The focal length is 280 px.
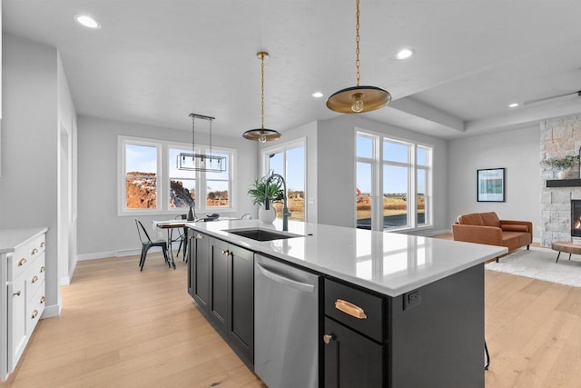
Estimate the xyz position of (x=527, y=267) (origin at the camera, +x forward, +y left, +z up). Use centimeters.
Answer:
(437, -373, -115)

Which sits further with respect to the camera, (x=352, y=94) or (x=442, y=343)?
(x=352, y=94)

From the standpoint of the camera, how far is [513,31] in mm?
2549

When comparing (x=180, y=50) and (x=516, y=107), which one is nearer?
(x=180, y=50)

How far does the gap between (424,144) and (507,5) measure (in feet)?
18.9

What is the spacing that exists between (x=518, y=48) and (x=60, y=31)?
4.43 metres

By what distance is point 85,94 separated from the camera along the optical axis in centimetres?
410

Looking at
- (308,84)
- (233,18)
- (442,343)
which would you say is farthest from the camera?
(308,84)

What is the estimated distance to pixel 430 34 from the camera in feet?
8.59

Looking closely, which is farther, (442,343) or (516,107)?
(516,107)

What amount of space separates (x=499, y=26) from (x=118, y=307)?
4.62 meters

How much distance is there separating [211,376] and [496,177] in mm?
8292

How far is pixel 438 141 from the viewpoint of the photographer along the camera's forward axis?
26.6 ft

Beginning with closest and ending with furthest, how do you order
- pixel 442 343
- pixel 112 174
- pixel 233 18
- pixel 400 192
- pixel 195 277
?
pixel 442 343
pixel 233 18
pixel 195 277
pixel 112 174
pixel 400 192

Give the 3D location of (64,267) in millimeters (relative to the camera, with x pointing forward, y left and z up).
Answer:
(3693, 2993, -975)

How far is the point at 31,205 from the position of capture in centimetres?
266

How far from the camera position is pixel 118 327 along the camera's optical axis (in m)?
2.54

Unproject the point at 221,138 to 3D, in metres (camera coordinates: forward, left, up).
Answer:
(6.78, 1.67, 1.35)

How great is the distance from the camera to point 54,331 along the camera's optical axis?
8.11 ft

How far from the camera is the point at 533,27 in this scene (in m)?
2.49

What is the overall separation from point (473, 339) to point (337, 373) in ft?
2.49

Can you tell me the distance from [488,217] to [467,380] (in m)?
5.49

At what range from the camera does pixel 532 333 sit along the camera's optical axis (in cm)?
234
